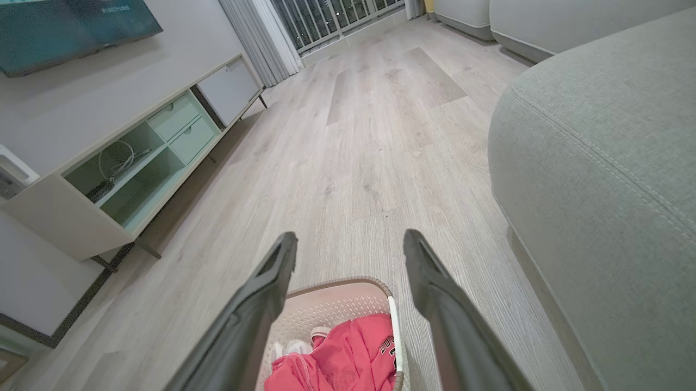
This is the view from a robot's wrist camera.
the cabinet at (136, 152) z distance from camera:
4.8 ft
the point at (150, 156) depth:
4.4 ft
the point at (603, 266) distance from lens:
0.8 ft
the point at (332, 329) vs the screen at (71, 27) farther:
the screen at (71, 27)
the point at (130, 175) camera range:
4.0 ft
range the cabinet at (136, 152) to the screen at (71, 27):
2.4 ft
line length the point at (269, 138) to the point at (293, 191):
3.1 ft
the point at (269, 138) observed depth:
6.5 ft
